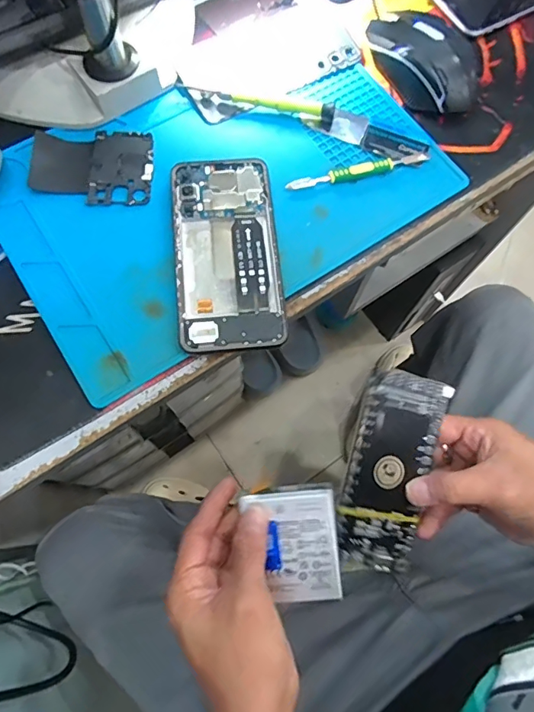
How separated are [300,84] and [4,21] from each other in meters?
0.236

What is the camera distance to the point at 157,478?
0.956m

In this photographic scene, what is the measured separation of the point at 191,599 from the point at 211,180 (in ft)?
0.979

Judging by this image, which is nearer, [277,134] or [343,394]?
[277,134]

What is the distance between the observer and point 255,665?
0.874 feet

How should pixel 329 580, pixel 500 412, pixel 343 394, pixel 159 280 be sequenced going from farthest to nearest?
pixel 343 394 > pixel 500 412 > pixel 159 280 > pixel 329 580

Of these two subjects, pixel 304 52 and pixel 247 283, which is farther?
pixel 304 52

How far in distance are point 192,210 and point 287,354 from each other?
0.704 metres

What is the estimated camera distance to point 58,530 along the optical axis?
1.643 feet

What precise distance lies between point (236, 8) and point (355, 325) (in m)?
0.749

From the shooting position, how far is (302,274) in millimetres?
350

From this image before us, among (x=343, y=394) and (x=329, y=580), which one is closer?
(x=329, y=580)

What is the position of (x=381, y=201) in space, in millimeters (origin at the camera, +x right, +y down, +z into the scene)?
(92, -125, 378)

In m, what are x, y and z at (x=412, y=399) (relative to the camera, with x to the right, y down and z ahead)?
(0.105, 0.032, 0.338)

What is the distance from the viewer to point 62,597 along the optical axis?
0.469m

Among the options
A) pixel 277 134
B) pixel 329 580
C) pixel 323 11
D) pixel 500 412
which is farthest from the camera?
pixel 500 412

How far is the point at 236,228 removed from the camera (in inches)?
13.89

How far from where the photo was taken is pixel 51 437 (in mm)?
314

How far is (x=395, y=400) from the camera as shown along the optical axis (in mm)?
336

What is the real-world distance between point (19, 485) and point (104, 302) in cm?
13.6

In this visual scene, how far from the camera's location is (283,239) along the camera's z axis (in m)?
0.355

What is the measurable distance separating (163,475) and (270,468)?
0.224 m

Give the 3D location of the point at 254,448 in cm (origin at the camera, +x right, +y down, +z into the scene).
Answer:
(-2.7, 20.1, 101.5)
